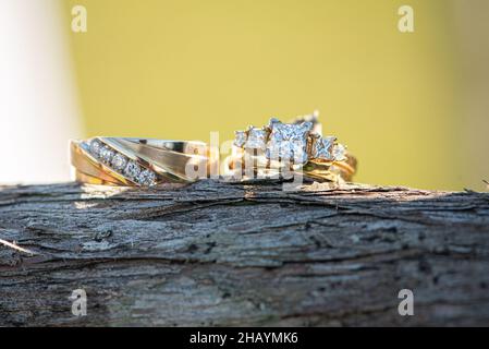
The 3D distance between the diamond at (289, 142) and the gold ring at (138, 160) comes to two centimetres.
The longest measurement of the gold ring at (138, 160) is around two centimetres.
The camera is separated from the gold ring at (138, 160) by twelve centimetres.
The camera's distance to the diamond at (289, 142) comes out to twelve centimetres.
